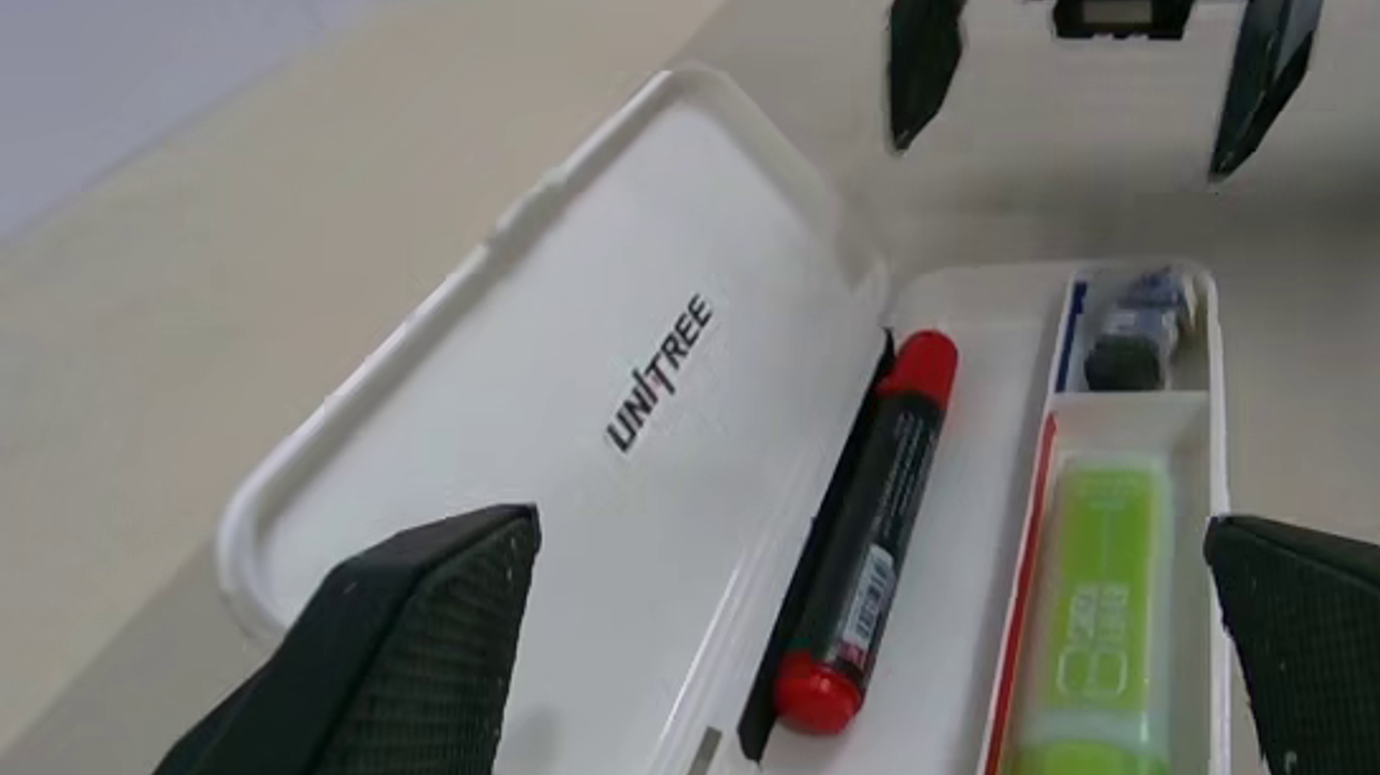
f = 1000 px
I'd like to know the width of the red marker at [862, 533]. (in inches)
0.6 inches

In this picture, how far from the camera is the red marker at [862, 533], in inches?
8.3 inches

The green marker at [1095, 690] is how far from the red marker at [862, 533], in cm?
6.0 centimeters

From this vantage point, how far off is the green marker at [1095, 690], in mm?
171 millimeters

